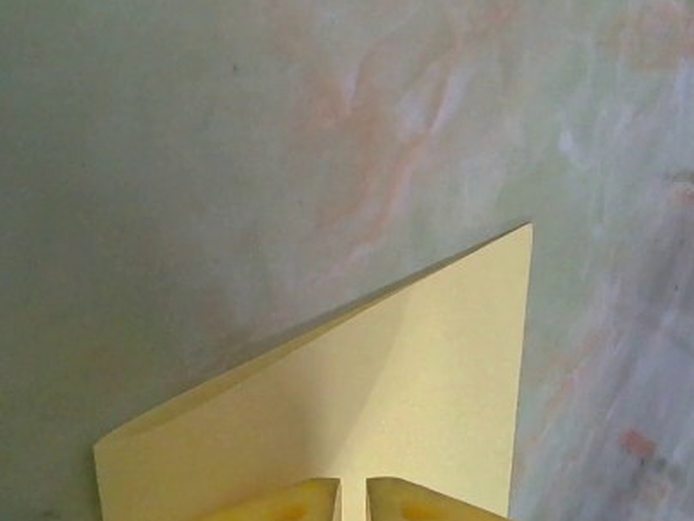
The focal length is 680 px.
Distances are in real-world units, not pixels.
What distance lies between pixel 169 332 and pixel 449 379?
0.213 ft

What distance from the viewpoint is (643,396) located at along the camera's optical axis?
247 mm

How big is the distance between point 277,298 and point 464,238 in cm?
4.5

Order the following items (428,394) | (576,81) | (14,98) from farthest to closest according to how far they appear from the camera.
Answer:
(576,81)
(428,394)
(14,98)

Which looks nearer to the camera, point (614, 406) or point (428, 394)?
point (428, 394)

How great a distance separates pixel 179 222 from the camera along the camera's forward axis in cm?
7.0

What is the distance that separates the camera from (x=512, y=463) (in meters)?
0.158

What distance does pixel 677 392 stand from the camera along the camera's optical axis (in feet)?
0.967

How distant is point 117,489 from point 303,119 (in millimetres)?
46

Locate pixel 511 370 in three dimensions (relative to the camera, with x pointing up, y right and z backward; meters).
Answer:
(-0.023, 0.035, -0.144)

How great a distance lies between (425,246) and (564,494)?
12.2 cm

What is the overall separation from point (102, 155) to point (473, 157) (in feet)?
0.225

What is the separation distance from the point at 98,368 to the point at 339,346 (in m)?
0.037

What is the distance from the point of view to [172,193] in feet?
0.225

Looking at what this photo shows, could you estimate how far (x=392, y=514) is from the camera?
78 mm

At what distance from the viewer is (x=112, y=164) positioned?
0.063 meters

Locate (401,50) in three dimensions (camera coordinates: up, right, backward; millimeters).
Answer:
(29, 7, -93)

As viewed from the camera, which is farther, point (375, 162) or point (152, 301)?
point (375, 162)

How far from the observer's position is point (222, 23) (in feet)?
0.226

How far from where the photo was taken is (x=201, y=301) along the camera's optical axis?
0.245ft

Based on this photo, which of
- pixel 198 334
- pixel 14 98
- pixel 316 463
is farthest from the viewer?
pixel 316 463

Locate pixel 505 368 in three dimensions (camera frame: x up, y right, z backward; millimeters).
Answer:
(-23, 33, -141)

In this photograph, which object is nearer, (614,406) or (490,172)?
(490,172)
